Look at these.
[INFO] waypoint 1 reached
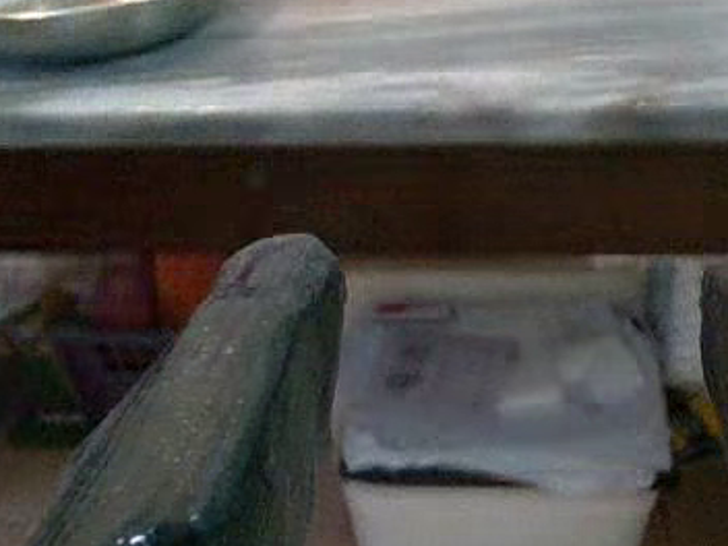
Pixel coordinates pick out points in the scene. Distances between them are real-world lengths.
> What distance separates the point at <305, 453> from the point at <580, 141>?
approximately 26.0 centimeters
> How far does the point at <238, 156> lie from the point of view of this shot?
approximately 34.7 centimeters
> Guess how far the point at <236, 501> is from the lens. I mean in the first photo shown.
approximately 6.3 centimeters
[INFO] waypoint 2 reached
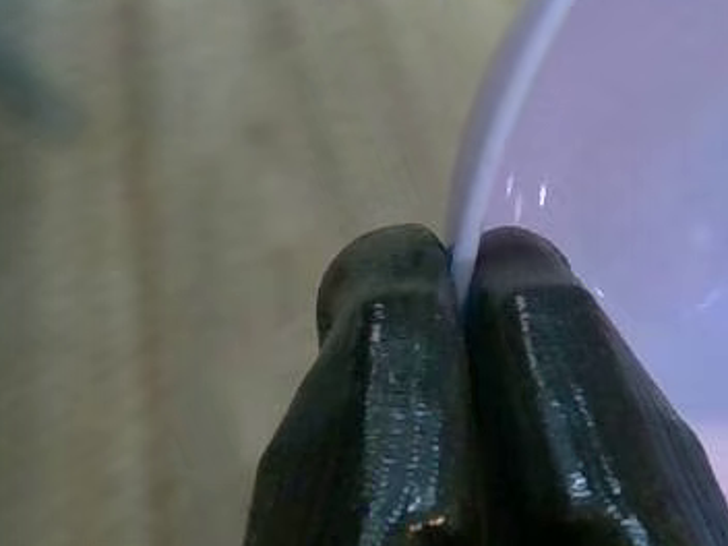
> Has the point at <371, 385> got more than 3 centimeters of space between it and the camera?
yep
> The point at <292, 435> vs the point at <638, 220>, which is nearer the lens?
the point at <292, 435>
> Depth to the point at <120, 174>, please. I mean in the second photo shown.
approximately 20.1 centimeters
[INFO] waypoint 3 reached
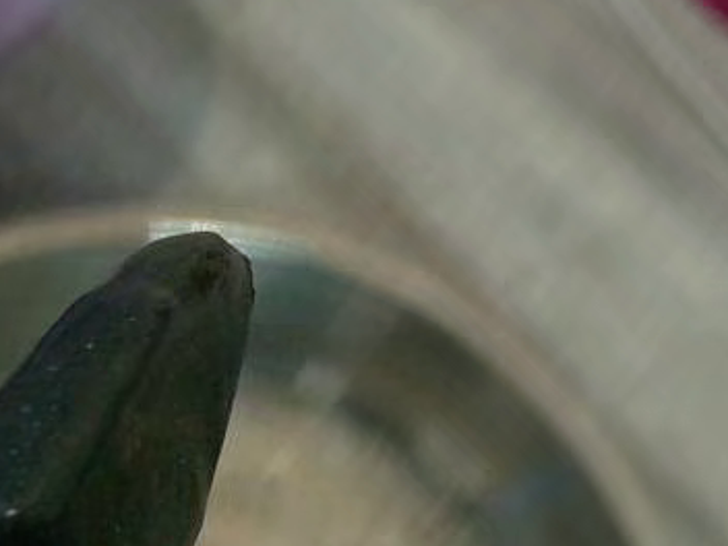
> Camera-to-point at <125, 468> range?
approximately 6.7 centimeters
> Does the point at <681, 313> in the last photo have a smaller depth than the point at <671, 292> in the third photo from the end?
yep
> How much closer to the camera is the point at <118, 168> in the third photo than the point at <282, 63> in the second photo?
6.6 centimeters
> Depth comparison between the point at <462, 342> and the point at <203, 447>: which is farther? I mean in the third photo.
the point at <462, 342>
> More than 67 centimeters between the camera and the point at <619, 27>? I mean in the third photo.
nope
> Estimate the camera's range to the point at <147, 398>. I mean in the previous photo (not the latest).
approximately 17.8 centimeters
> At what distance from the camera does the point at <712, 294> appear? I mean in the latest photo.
approximately 22.4 centimeters
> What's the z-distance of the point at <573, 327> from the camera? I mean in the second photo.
approximately 7.0 centimeters
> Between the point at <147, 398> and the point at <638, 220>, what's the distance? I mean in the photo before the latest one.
approximately 10.6 centimeters
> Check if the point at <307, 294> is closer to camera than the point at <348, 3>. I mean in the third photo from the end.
yep
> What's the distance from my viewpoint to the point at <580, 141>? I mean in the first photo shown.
approximately 31.6 centimeters
